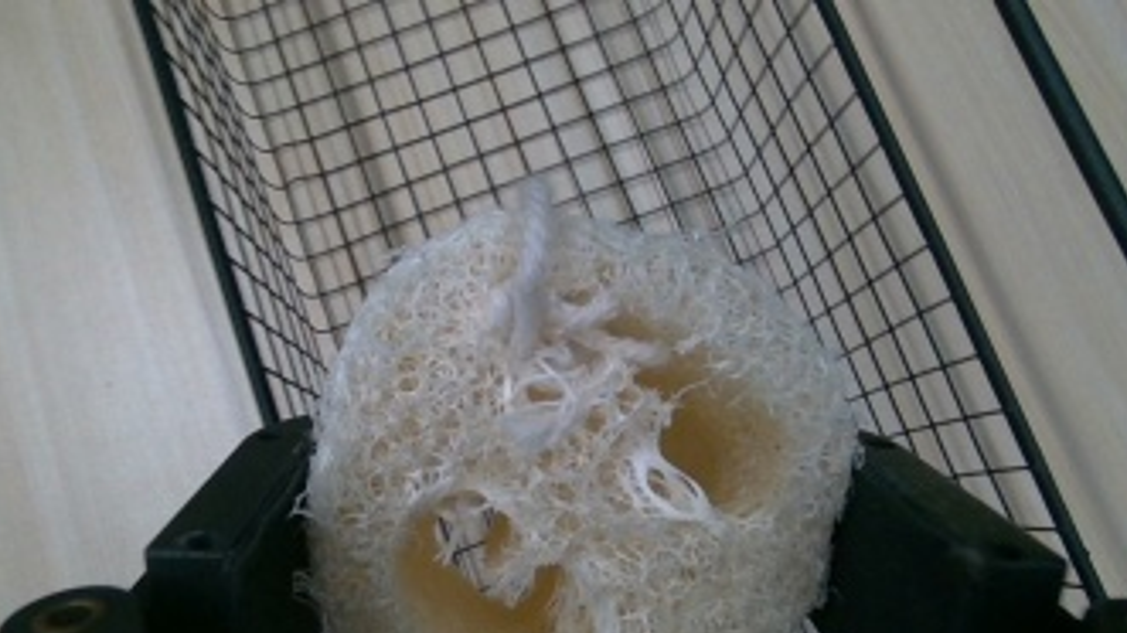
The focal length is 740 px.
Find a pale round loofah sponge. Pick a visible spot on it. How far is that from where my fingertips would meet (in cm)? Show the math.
Where the fingertips would meet: pixel (547, 451), depth ≈ 11.2 cm
Pale round loofah sponge: pixel (583, 467), depth ≈ 6.7 cm
Ahead = object depth - fingertip depth = 6.7 - 11.2 = -4.5 cm
Right of the fingertips ≈ 0.0 cm
Down from the fingertips ≈ -0.1 cm
Total distance = sqrt(ahead^2 + right^2 + down^2) = sqrt((-4.5)^2 + 0.0^2 + (-0.1)^2) = 4.5 cm
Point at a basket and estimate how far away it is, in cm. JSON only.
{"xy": [366, 114], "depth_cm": 24.6}
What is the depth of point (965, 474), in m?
0.22
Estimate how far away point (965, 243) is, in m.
0.23
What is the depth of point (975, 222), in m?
0.23
